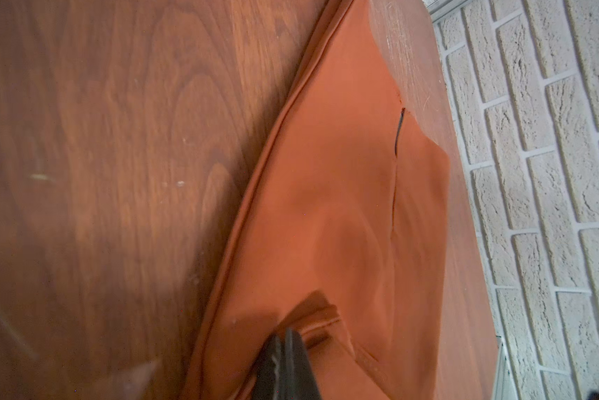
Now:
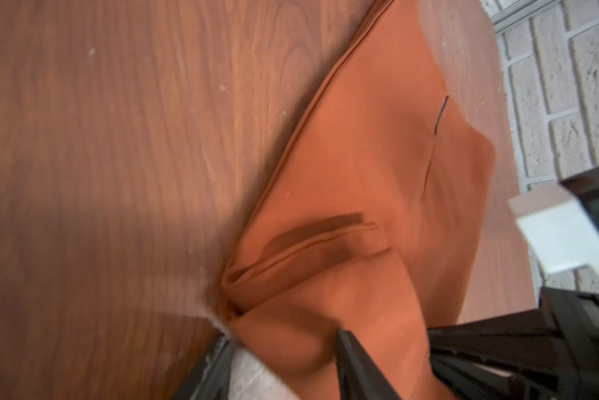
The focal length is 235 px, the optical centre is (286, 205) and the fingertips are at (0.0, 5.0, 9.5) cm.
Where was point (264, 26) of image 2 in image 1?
[128, 49]
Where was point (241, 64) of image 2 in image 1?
[84, 124]
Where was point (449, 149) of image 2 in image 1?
[410, 169]
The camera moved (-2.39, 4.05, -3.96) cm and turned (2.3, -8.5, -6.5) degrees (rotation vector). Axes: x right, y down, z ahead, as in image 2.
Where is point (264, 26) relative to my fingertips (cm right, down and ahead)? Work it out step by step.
Same point in image 1: (128, 49)
Lens distortion: small
With the camera's turn undone = (128, 49) rotated by (-2.3, 8.5, 6.5) degrees = (193, 60)
Shift in x = 193 - 264 = -71 px
Pixels from centre = 193 - 286 = -93 px
Depth = (focal length * move right - pixels from centre * move ahead) / shift = (235 * (-2.39) - (-93) * (-3.96)) / (-71) = (-561.65 - 368.28) / (-71) = -929.93 / (-71) = 13.1 cm
Right of the camera: about -1.2 cm
Down from the camera: about -9.4 cm
From the fingertips = (right, down, depth) - fingertips = (-1.2, -9.4, 13.1) - (0.0, 5.0, 9.5) = (-1.2, -14.4, 3.6) cm
Would the fingertips close on that exact spot? no
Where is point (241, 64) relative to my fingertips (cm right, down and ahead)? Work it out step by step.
Same point in image 1: (84, 124)
Lens distortion: small
With the camera's turn undone = (84, 124) rotated by (-2.3, 8.5, 6.5) degrees = (149, 124)
Shift in x = 149 - 241 = -92 px
Pixels from centre = 149 - 286 = -137 px
Depth = (focal length * move right - pixels from centre * move ahead) / shift = (235 * (-2.39) - (-137) * (-3.96)) / (-92) = (-561.65 - 542.52) / (-92) = -1104.17 / (-92) = 12.0 cm
Right of the camera: about -2.3 cm
Down from the camera: about -6.8 cm
From the fingertips = (right, down, depth) - fingertips = (-2.3, -6.8, 12.0) - (0.0, 5.0, 9.5) = (-2.3, -11.8, 2.5) cm
Would the fingertips close on that exact spot? no
